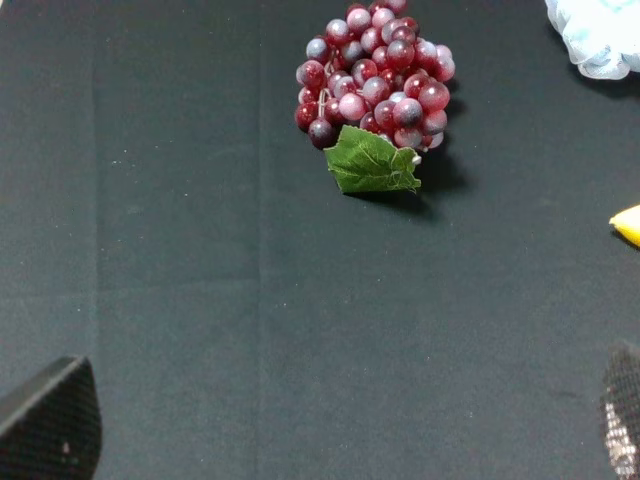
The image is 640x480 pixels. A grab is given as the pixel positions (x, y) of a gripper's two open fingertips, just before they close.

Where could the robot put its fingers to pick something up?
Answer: [[317, 145], [427, 189]]

